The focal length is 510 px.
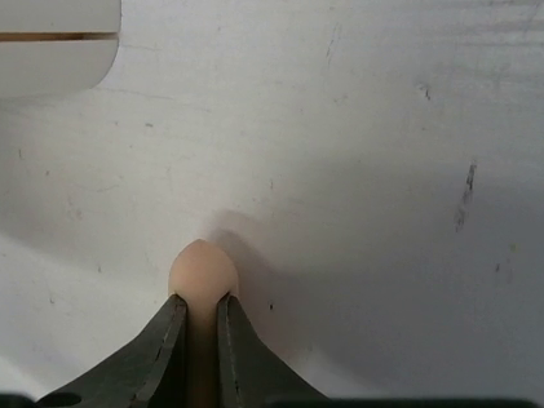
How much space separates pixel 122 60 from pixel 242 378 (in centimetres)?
11.7

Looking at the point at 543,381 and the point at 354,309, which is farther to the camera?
the point at 354,309

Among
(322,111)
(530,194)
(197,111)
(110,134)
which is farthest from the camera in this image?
(110,134)

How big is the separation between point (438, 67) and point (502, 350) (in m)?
0.065

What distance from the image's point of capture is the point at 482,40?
0.106 m

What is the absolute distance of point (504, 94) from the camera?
10.6 centimetres

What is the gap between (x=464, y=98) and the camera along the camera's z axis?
110 millimetres

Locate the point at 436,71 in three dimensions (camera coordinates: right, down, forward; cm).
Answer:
(3.4, -2.7, 11.2)

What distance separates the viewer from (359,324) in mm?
136

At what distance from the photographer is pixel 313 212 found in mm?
136

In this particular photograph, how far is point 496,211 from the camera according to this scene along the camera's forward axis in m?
0.111

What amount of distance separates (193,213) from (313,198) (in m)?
0.044

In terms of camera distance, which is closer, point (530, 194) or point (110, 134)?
point (530, 194)

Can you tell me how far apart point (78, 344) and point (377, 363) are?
147 mm

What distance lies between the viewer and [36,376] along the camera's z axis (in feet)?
0.838

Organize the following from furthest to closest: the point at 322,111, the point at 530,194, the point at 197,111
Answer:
the point at 197,111
the point at 322,111
the point at 530,194

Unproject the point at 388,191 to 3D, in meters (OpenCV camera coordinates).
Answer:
(0.027, -0.003, 0.123)

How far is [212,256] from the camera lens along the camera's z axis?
5.78 inches

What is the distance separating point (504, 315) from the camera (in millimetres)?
115

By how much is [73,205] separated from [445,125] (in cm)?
14.3

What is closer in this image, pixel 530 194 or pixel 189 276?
pixel 530 194

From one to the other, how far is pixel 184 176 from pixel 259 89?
0.128 feet

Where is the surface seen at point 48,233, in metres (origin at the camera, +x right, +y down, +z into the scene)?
(-0.097, 0.012, 0.212)
